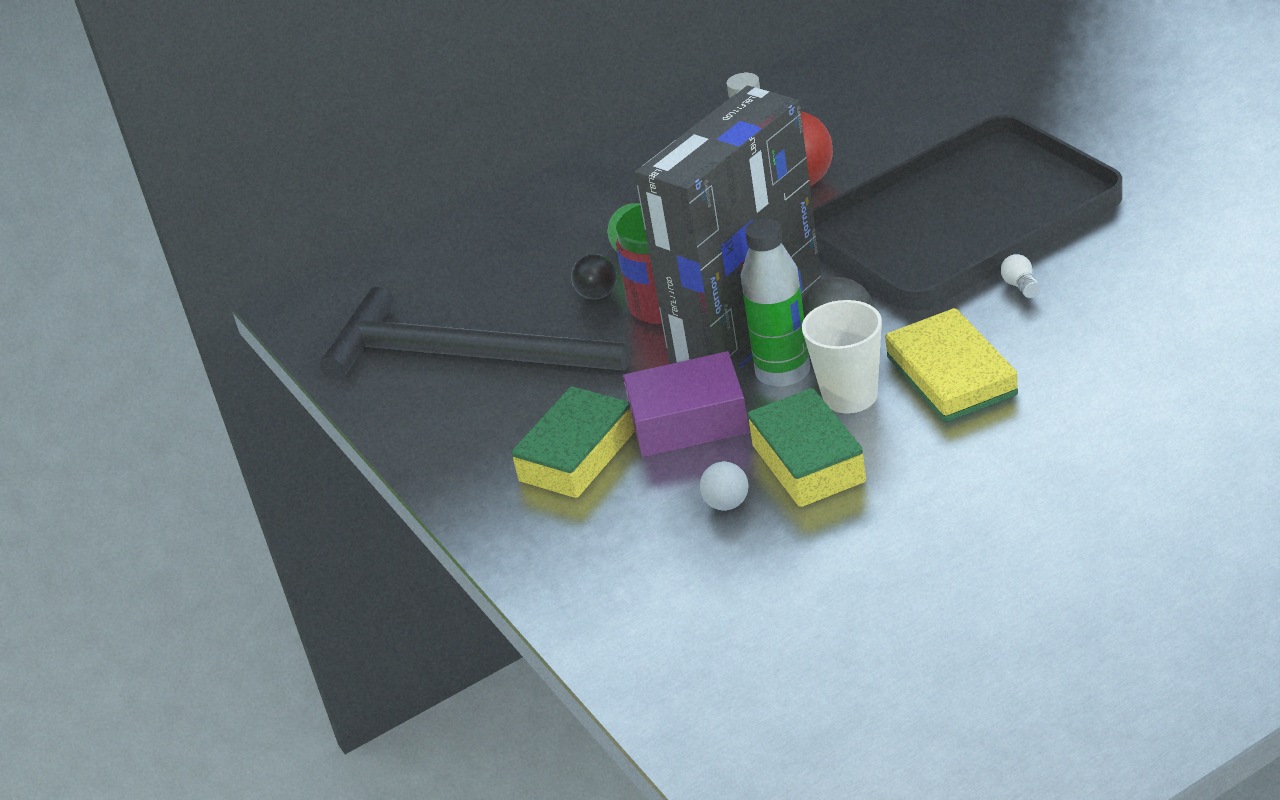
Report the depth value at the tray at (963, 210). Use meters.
2.03
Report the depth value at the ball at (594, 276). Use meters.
1.98
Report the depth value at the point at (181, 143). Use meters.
2.14
